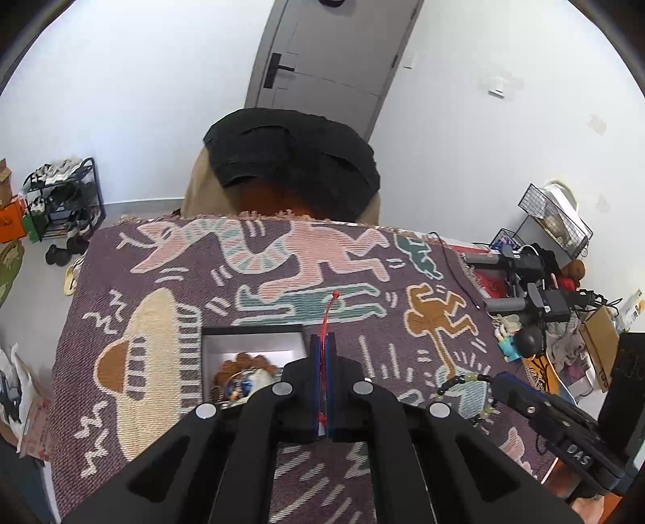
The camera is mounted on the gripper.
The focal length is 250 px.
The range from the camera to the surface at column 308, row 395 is 8 cm.
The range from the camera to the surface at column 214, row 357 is 23 cm.
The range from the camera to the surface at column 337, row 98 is 130 cm.
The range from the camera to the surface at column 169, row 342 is 24 cm.
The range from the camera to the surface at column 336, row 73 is 116 cm.
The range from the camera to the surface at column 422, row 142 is 114 cm.
